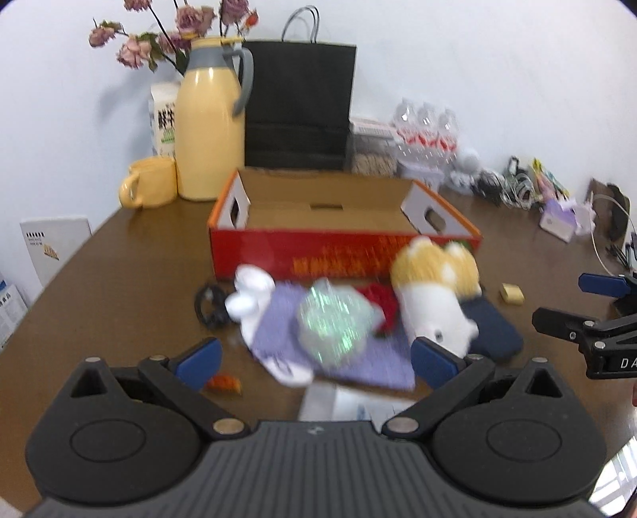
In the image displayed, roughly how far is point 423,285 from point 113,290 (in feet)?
1.12

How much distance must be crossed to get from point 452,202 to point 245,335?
2.029ft

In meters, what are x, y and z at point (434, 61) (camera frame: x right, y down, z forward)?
(0.314, -0.546, 0.613)

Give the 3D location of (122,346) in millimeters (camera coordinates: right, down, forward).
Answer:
(-188, 78, 235)

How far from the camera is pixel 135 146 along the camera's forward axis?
26.86 inches

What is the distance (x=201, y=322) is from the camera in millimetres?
276

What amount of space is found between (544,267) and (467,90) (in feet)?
1.78

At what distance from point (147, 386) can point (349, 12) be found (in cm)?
82.3

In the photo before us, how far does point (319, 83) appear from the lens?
1.821 feet

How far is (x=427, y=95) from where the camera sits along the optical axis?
66.8 cm

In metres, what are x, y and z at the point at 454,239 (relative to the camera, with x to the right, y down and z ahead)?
(0.165, -0.032, 0.330)

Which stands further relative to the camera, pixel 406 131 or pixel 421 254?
pixel 406 131

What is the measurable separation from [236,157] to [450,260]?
432 millimetres

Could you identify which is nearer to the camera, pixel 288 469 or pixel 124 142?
pixel 288 469

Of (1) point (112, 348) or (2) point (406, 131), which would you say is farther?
(2) point (406, 131)

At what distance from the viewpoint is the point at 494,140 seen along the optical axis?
73.7 centimetres

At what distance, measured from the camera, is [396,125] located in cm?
68.2

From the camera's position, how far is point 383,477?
4.4 centimetres

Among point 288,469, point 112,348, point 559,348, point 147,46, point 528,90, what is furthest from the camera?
point 528,90

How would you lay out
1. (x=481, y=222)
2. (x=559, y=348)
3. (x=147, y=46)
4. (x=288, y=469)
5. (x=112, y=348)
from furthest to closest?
(x=481, y=222) → (x=147, y=46) → (x=559, y=348) → (x=112, y=348) → (x=288, y=469)

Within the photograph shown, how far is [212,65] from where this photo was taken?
414 mm

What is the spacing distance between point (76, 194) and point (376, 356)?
1027 millimetres

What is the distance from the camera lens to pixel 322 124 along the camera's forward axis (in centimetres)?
60.5
